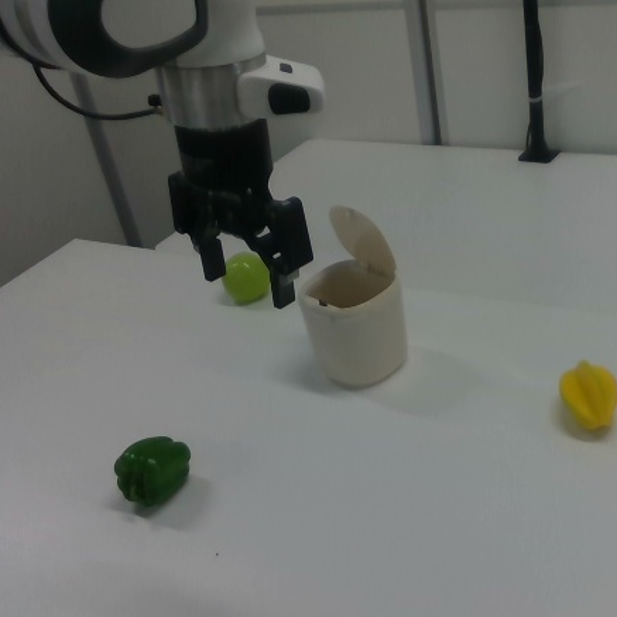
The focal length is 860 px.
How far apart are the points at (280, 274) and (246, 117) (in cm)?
13.9
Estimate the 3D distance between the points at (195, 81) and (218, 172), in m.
0.077
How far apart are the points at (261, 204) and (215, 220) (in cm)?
6.4
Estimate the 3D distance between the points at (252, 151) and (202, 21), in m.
0.116
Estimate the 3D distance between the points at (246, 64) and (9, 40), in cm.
16.6
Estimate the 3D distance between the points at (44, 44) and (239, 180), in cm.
17.8
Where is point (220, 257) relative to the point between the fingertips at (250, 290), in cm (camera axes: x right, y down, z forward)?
-3.2, -3.2, 1.8
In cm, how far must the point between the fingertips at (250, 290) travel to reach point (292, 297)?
5.7
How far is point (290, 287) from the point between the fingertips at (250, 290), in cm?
6.0
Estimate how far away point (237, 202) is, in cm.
72.8
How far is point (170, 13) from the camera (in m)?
0.583
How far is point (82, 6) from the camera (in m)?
0.548
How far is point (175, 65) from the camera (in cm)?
65.0
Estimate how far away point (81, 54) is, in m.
0.566
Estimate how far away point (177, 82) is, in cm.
65.2
